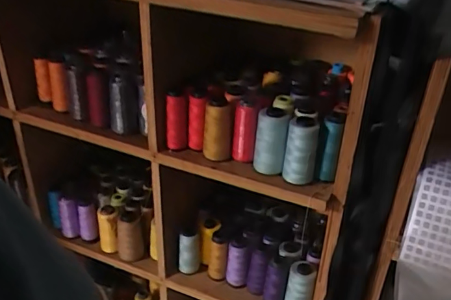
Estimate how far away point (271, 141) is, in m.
0.765
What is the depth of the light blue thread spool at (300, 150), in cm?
77.2
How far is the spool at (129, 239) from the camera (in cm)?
106.2
